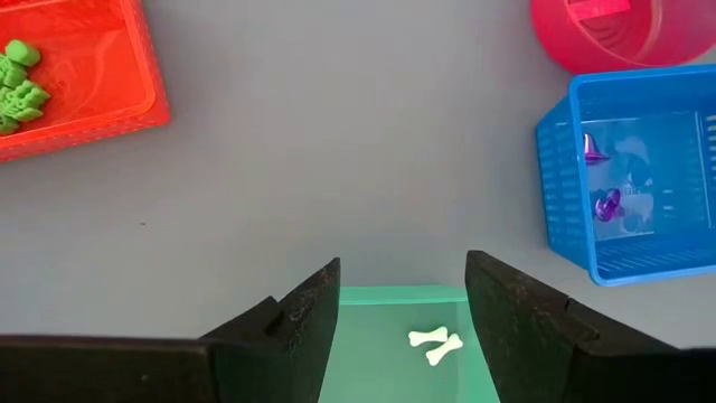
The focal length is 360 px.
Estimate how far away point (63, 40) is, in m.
0.216
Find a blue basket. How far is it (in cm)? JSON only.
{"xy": [672, 224], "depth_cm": 25.3}
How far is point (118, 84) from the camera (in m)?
0.219
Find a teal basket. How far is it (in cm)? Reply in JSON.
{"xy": [392, 301], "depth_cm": 21.0}
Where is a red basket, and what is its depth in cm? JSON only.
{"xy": [112, 67], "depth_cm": 21.9}
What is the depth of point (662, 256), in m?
0.215
